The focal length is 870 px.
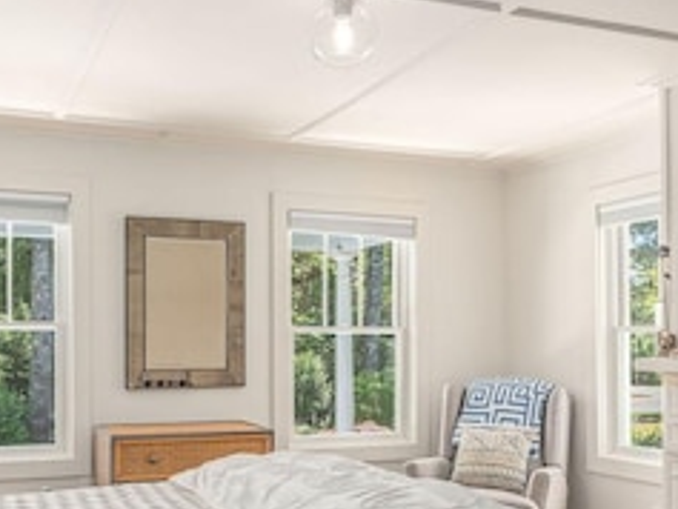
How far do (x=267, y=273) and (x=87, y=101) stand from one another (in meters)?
1.43

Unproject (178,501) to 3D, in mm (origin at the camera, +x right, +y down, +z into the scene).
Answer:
(-484, 746, 2505)

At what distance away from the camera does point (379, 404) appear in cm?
541

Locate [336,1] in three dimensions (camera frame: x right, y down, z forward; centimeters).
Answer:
(-2, -82, 300)

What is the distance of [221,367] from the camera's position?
15.9 ft

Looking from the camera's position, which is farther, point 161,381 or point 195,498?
point 161,381

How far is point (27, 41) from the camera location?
3.43m

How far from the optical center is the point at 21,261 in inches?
183

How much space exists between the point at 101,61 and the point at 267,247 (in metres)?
1.71

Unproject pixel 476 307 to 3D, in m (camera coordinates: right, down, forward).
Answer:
(0.87, 0.36, 5.62)

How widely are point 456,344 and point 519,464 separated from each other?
1.03 m

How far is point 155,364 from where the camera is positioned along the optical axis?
469cm

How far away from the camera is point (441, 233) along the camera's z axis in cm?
558

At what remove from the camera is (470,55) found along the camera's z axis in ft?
12.1

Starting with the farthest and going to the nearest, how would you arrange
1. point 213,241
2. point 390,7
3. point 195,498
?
point 213,241
point 390,7
point 195,498

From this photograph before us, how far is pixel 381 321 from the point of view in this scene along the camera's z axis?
216 inches

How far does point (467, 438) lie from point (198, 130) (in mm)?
2298

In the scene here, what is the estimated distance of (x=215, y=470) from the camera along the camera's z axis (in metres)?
2.69

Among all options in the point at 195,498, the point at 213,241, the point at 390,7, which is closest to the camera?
the point at 195,498

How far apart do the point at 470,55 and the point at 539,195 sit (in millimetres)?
1967

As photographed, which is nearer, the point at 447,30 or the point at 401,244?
the point at 447,30

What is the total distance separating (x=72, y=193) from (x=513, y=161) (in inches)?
106

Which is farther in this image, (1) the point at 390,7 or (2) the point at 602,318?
(2) the point at 602,318
